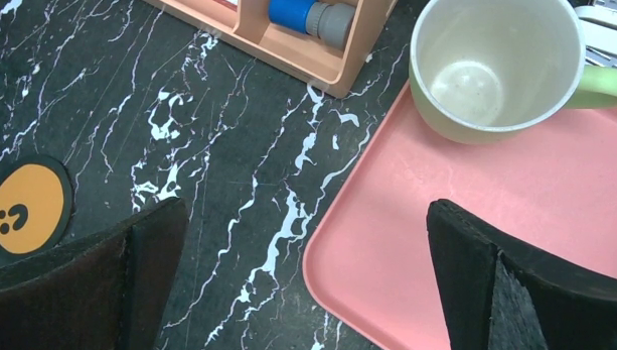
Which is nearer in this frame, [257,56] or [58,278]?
[58,278]

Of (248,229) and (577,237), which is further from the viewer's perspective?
(248,229)

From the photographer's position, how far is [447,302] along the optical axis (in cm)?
12.7

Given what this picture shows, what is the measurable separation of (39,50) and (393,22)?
0.304 m

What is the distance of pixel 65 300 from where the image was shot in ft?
0.273

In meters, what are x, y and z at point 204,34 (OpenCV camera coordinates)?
(-0.083, -0.113, 0.352)

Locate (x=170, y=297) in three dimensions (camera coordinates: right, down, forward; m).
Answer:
(-0.105, 0.093, 0.343)

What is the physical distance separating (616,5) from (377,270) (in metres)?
0.237

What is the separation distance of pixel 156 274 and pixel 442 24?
0.642 feet

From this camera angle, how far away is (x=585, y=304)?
0.060m

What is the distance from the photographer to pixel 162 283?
0.131 metres

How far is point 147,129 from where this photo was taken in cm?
35.7

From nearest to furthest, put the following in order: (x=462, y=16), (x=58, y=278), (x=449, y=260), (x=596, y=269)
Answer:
(x=58, y=278), (x=449, y=260), (x=462, y=16), (x=596, y=269)

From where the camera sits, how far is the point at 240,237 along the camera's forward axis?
335 mm

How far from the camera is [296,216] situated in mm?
327

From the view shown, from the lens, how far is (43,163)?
0.373 m

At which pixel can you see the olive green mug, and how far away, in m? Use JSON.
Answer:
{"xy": [494, 50], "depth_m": 0.269}

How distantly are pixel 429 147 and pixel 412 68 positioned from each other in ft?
0.346
